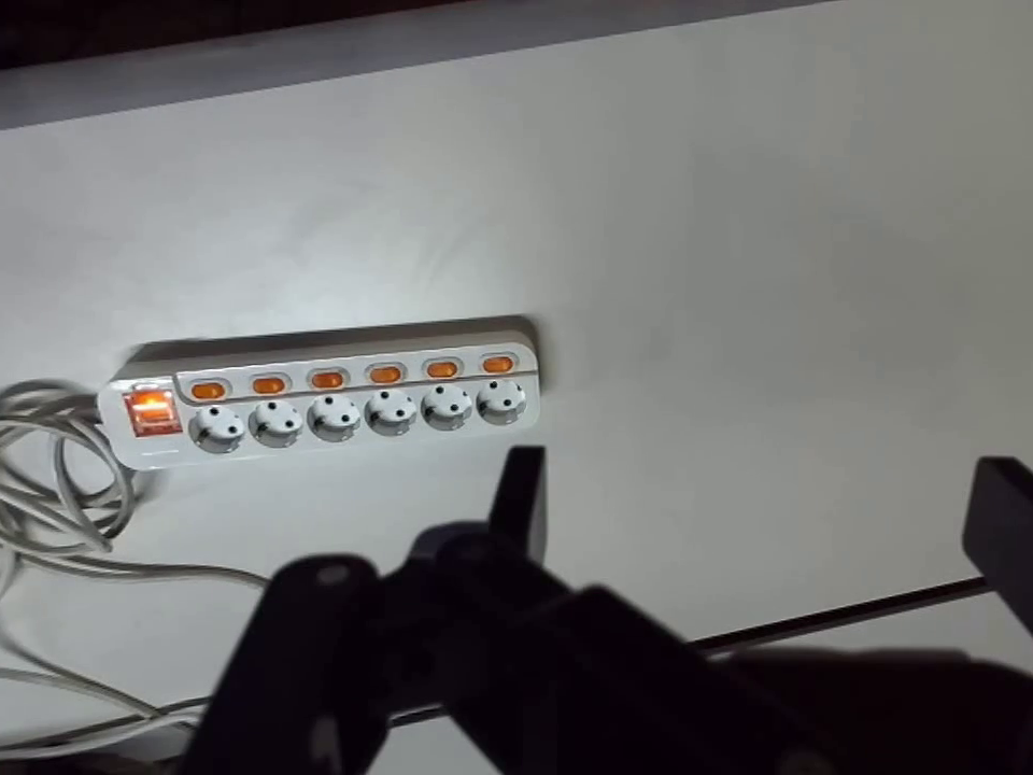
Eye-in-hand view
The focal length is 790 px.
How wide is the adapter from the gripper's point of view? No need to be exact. Just about 0.09 m.
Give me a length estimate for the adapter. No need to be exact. around 0.32 m
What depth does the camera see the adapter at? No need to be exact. It's about 0.59 m away.
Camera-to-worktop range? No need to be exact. I'd estimate 0.67 m.
